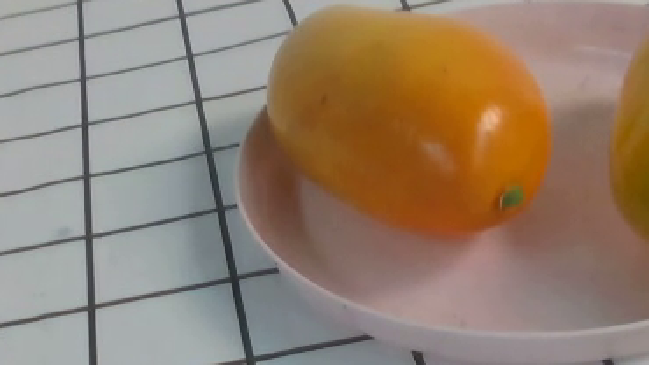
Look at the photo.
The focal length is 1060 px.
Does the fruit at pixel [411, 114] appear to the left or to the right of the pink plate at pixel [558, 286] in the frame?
Left.
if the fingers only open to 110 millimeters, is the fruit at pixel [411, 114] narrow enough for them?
Yes.
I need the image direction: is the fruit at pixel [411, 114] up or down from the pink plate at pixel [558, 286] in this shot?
Up.
